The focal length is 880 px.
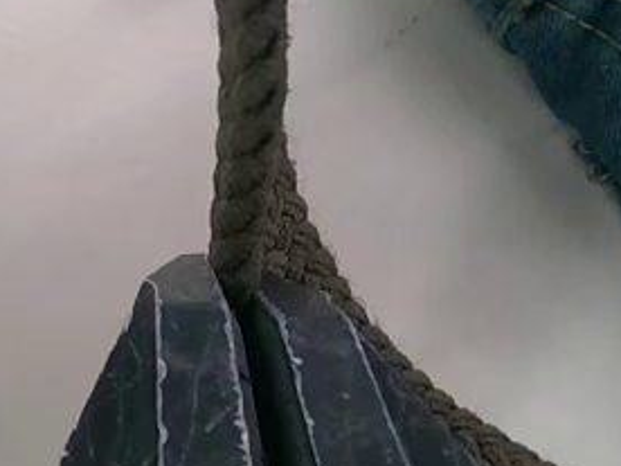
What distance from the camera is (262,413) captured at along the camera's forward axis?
7.2cm

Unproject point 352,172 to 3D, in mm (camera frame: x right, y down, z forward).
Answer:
(8, -13, 190)

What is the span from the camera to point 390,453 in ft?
0.218

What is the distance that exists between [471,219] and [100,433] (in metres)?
0.129

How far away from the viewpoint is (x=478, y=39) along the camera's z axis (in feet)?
0.657

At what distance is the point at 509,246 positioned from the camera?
18.2 centimetres

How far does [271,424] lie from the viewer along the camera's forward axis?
7.0 centimetres

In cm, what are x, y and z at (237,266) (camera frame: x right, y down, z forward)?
(-0.7, 0.3, 8.2)

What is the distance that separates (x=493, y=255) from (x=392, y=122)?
0.116 feet

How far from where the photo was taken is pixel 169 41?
0.206m

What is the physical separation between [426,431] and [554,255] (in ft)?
0.386

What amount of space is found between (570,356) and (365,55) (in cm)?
7.7

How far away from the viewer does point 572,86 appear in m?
0.188

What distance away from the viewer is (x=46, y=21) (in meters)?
0.211

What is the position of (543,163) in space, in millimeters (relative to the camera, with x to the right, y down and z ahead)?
(46, -14, 188)

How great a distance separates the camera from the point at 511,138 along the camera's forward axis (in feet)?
0.625

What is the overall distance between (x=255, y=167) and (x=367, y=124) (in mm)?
119

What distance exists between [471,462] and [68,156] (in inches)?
5.79
